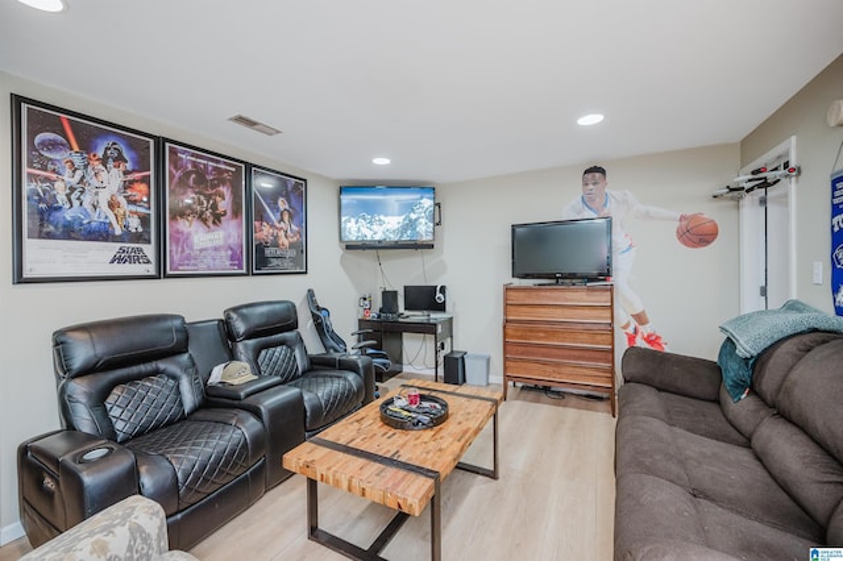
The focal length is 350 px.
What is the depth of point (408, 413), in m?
1.974
